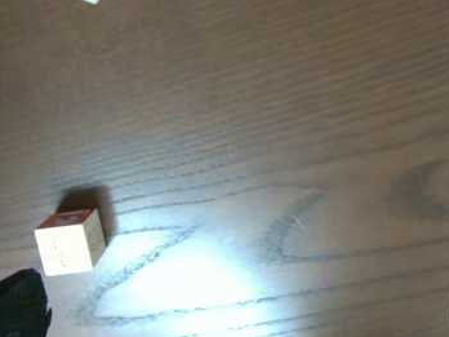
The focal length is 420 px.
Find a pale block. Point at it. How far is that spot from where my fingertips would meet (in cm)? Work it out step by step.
Where the fingertips would meet: pixel (241, 300), depth ≈ 9.5 cm
Pale block: pixel (70, 238), depth ≈ 24.7 cm
Forward = object depth − fingertip depth = 24.7 − 9.5 = 15.2 cm
Right of the fingertips ≈ -10.2 cm
Down from the fingertips ≈ 1.9 cm
Distance = √(forward² + right² + down²) = √(15.2² + (-10.2)² + 1.9²) = 18.4 cm
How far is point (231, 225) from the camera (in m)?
0.278
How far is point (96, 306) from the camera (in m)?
0.290
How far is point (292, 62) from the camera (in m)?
0.258
